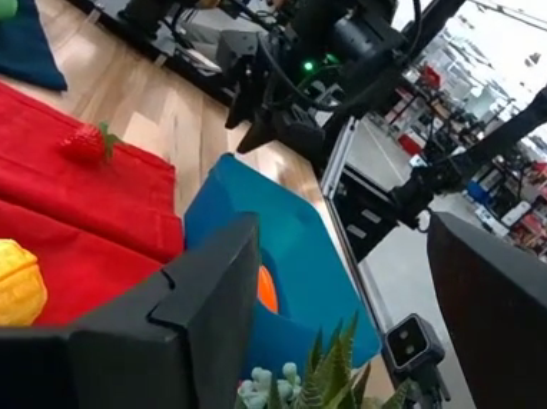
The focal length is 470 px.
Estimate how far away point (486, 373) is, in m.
0.08
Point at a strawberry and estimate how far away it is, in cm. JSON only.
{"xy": [86, 146], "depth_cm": 38.6}
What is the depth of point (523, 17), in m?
4.17
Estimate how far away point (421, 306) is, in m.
3.21
